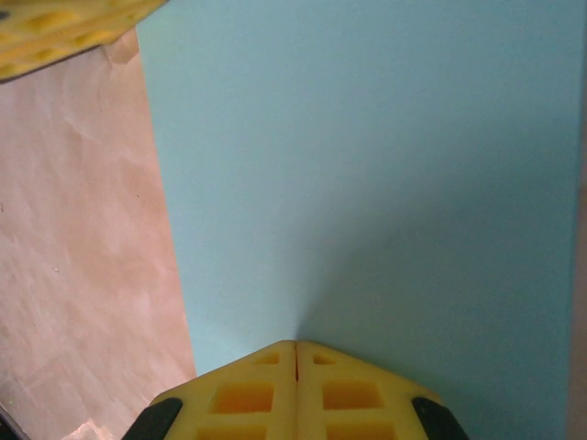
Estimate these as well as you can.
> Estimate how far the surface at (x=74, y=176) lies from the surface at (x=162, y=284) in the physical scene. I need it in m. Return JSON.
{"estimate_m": 0.059}
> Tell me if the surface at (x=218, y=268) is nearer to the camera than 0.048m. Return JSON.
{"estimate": false}
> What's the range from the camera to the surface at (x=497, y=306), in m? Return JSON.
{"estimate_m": 0.062}
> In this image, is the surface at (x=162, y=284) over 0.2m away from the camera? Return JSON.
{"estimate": false}
